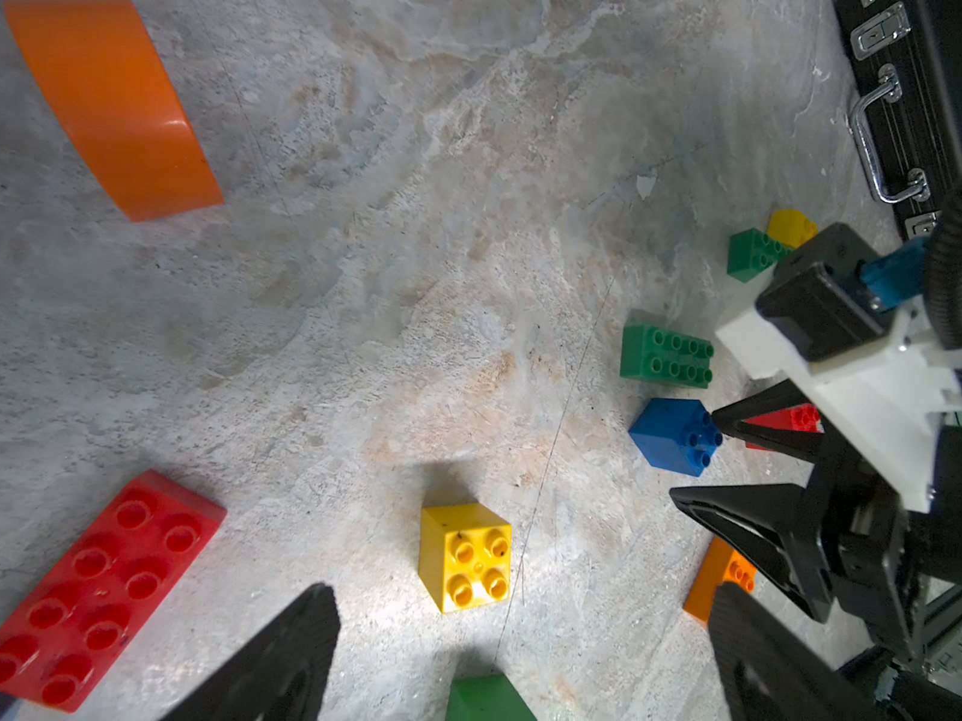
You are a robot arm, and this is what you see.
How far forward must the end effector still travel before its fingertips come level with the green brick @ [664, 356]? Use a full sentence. Projected onto the approach axis, the distance from the fingertips to the green brick @ [664, 356] comes to 17.4 centimetres.
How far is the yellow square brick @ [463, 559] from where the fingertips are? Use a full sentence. From the fingertips, the distance to the yellow square brick @ [463, 559] comes to 8.3 centimetres.
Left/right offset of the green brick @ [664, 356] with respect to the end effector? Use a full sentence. The arm's lateral step to align the jaws with the green brick @ [664, 356] is 9.2 centimetres to the right.
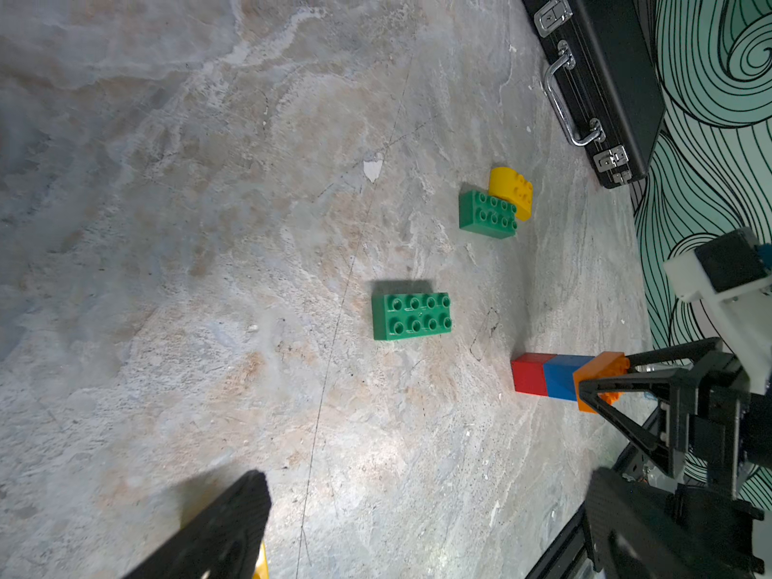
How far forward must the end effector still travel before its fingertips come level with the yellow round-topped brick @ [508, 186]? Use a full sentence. Projected onto the approach axis, the distance from the fingertips to the yellow round-topped brick @ [508, 186] comes to 29.6 centimetres.
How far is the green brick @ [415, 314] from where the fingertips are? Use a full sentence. From the fingertips, the distance to the green brick @ [415, 314] comes to 16.3 centimetres.
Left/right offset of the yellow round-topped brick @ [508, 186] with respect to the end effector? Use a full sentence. The arm's lateral step to align the jaws with the yellow round-topped brick @ [508, 186] is 8.7 centimetres to the right.
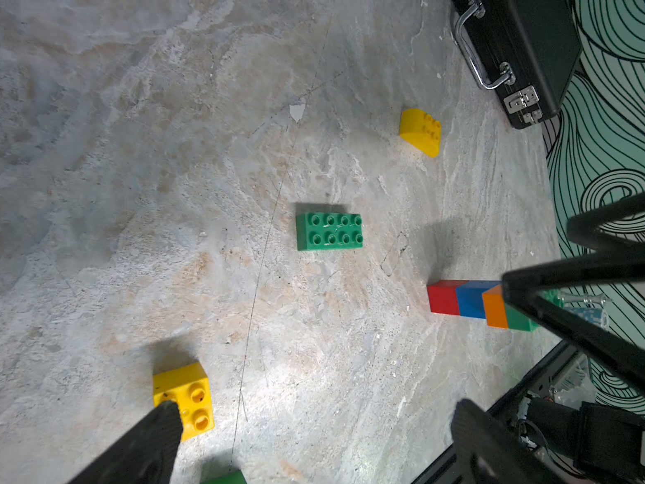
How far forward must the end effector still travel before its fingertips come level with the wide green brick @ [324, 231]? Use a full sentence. Projected onto the approach axis, the distance from the fingertips to the wide green brick @ [324, 231] comes to 17.5 centimetres.
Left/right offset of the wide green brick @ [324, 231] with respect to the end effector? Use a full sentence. The arm's lateral step to align the jaws with the wide green brick @ [324, 231] is 0.9 centimetres to the right.
